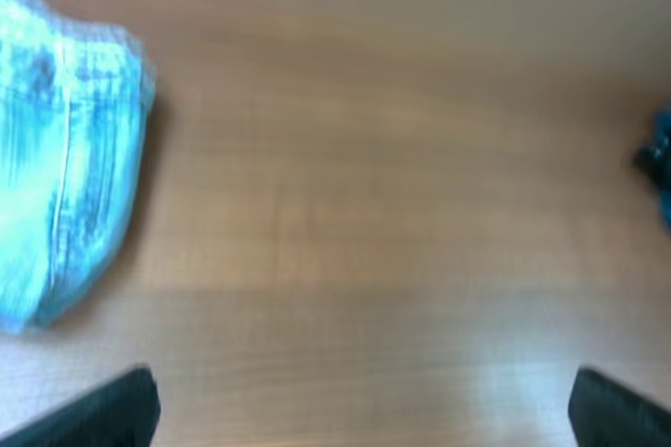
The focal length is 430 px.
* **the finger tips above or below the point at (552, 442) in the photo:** Above.
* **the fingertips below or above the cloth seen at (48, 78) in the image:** Below.
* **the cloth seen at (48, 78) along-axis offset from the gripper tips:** 29.2 centimetres.
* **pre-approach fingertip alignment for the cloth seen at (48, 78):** 25.7 centimetres to the left, 3.7 centimetres up.
